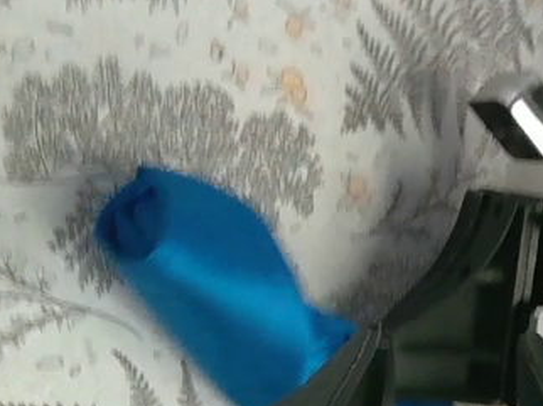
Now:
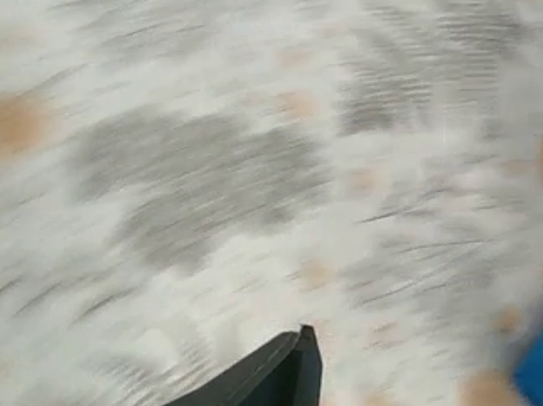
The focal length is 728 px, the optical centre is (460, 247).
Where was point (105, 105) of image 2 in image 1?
[77, 58]
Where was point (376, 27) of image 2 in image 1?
[400, 16]
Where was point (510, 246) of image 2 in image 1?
hidden
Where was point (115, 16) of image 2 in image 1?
out of view
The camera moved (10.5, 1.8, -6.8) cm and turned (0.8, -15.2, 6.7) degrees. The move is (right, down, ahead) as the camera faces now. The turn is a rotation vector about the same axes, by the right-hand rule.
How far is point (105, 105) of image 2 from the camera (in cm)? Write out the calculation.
Match in image 1: (77, 58)
Lens distortion: small
With the camera's turn undone = (77, 58) rotated by (-0.8, 15.2, -6.7) degrees = (282, 117)
Parallax in x = 282 - 105 = 177 px
Pixels from centre = 282 - 460 = -178 px
Depth = (focal length * move right - pixels from centre * move ahead) / parallax = (728 * 10.5 - (-178) * (-6.8)) / 177 = (7644 - 1210.4) / 177 = 6433.6 / 177 = 36.3 cm
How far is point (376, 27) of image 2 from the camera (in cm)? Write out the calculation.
Match in image 1: (400, 16)
Lens distortion: small
With the camera's turn undone = (400, 16) rotated by (-0.8, 15.2, -6.7) degrees = (568, 22)
Parallax in x = 568 - 376 = 192 px
Pixels from centre = 568 - 460 = 108 px
Depth = (focal length * move right - pixels from centre * move ahead) / parallax = (728 * 10.5 - 108 * (-6.8)) / 192 = (7644 - (-734.4)) / 192 = 8378.4 / 192 = 43.6 cm
